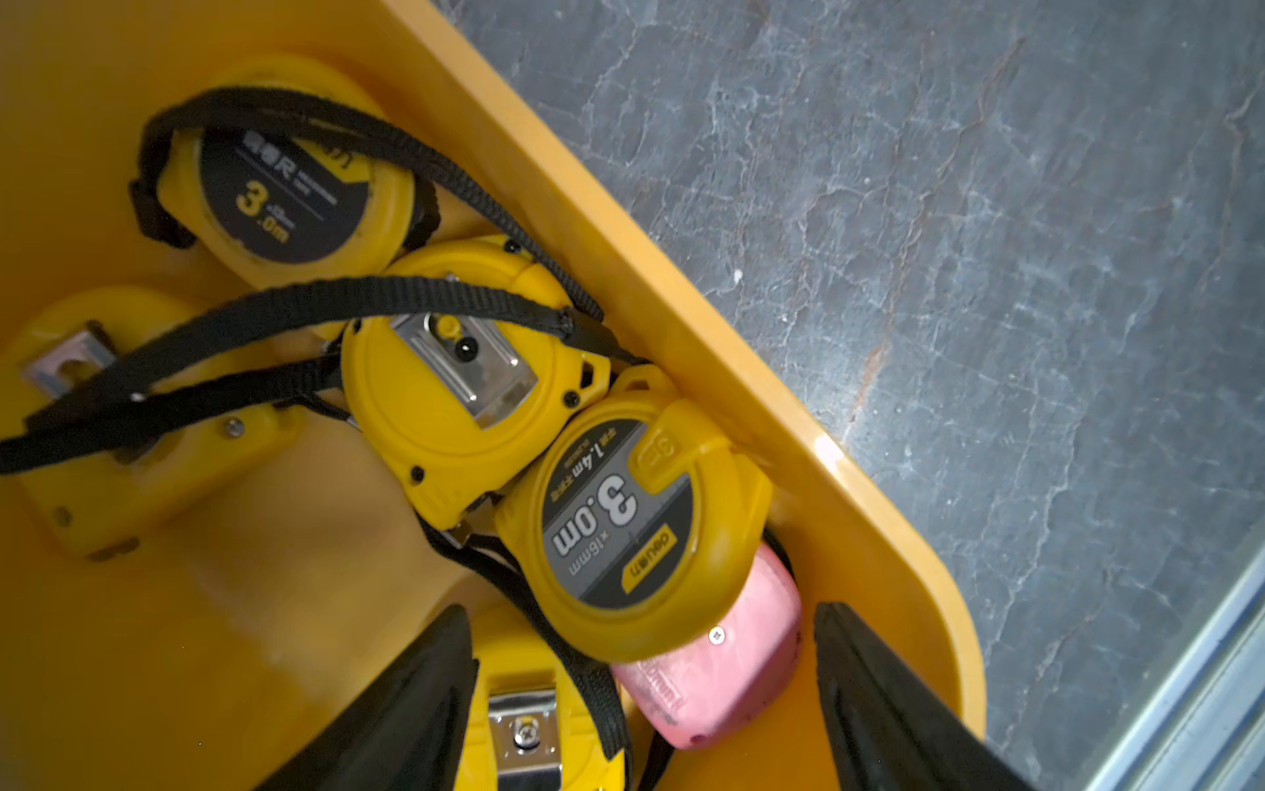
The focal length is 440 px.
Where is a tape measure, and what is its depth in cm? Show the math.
Pixel: (630, 523)
Opposite edges: (547, 616), (728, 440)
Size in pixels = √((728 - 547)² + (616 - 440)²) = 252 px
Physical size ≈ 5.8 cm
Depth = focal length × physical size / size in pixels = 440 × 5.8 / 252 = 10.1 cm
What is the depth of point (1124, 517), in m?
0.166
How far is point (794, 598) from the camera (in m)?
0.131
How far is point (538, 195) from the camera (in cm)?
8.9
